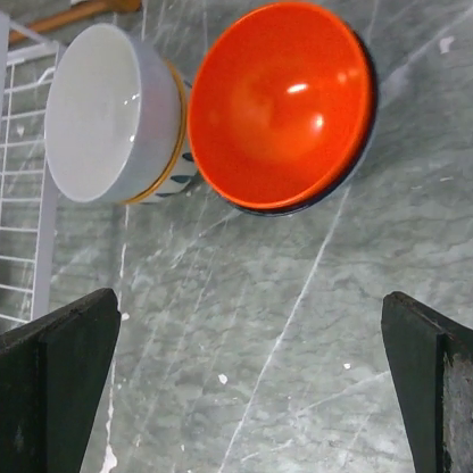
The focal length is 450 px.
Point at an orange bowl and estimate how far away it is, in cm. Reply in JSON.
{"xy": [279, 116], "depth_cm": 27.5}
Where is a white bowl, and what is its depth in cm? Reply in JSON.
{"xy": [113, 119], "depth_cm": 29.6}
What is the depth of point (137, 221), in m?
0.387
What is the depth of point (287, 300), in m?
0.307
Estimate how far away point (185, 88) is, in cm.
30.4
